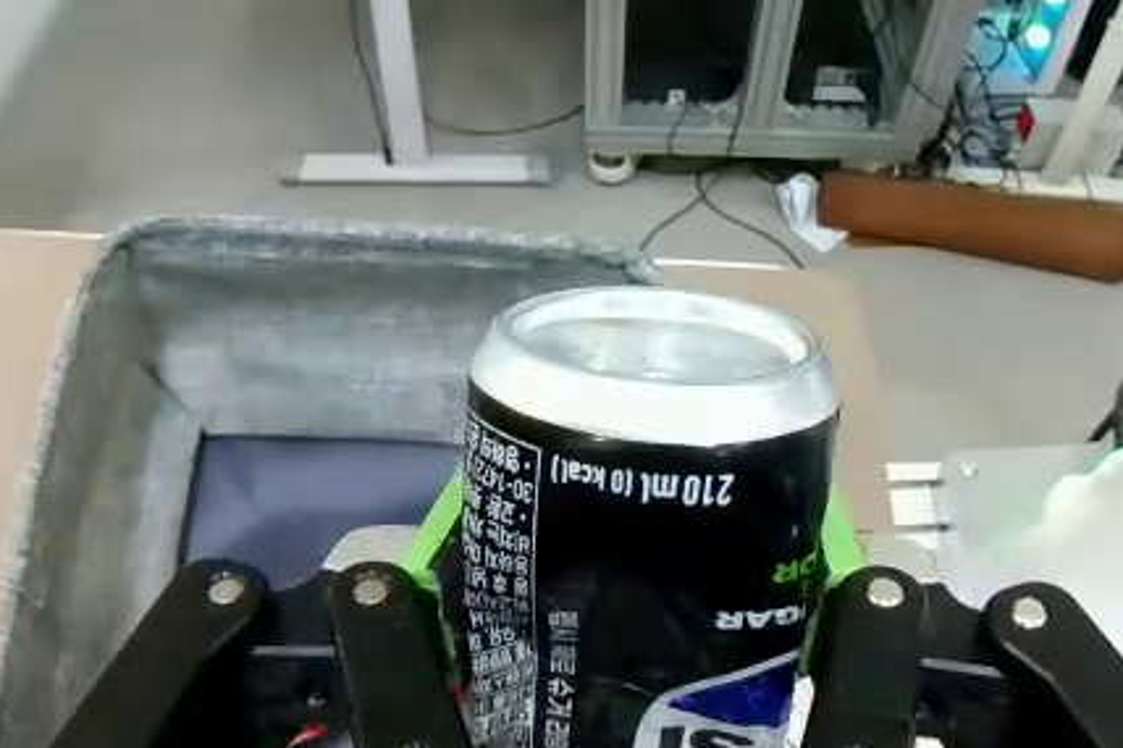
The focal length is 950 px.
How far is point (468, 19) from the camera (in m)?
1.92
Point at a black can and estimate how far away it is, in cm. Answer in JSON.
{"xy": [652, 426], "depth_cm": 10.4}
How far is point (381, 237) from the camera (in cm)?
34.1
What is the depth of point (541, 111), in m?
1.74
